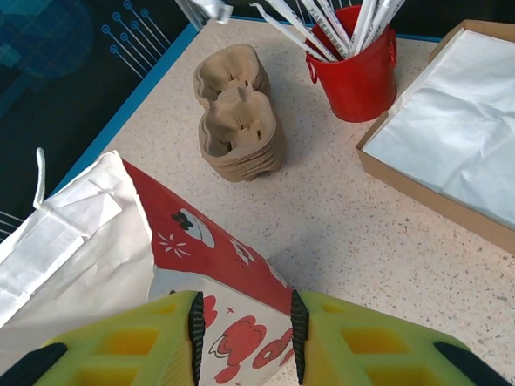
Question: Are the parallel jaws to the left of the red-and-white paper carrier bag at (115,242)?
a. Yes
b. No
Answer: b

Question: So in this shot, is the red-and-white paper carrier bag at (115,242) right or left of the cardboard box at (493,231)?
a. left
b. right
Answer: a

